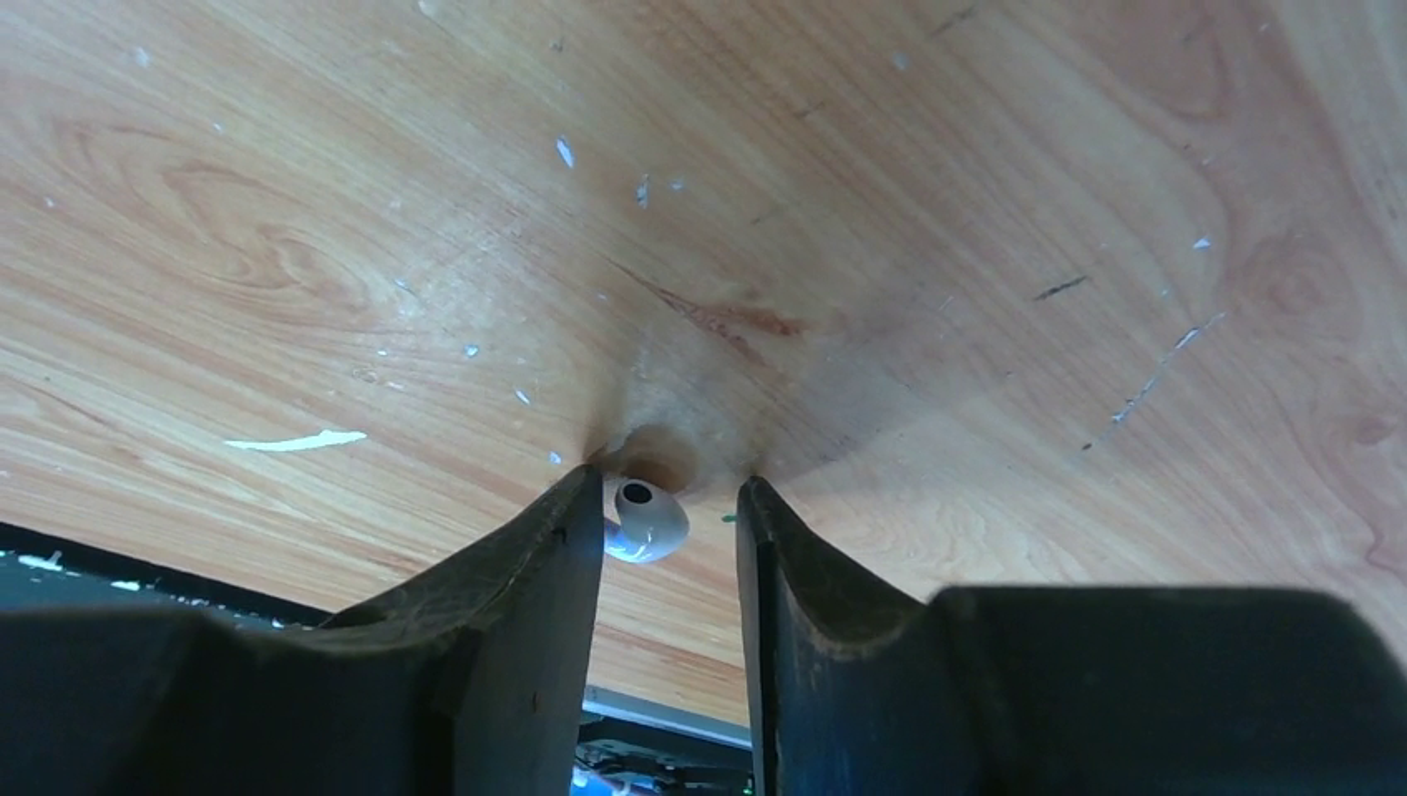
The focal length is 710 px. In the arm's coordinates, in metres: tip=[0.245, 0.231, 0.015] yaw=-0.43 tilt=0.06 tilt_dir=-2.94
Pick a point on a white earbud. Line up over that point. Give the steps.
White earbud: pixel (647, 538)
Spot straight below the gripper: (668, 479)
Error right in the picture ≈ -0.004 m
Error up in the picture ≈ -0.006 m
Picture right, in the arm's axes = (cos(yaw), sin(yaw)) = (cos(-0.43), sin(-0.43)) = (0.909, -0.417)
Picture up, in the arm's axes = (-sin(yaw), cos(yaw)) = (0.417, 0.909)
Move = error right × picture right + error up × picture up = -0.004 × (0.909, -0.417) + (-0.006) × (0.417, 0.909) = (-0.006, -0.004) m
Goal = tip + move = (0.245, 0.231) + (-0.006, -0.004) = (0.239, 0.227) m
Distance to move = √((-0.006)² + (-0.004)²) = 0.007 m
Lined up already (within 0.02 m)? 0.007 < 0.02, so yes
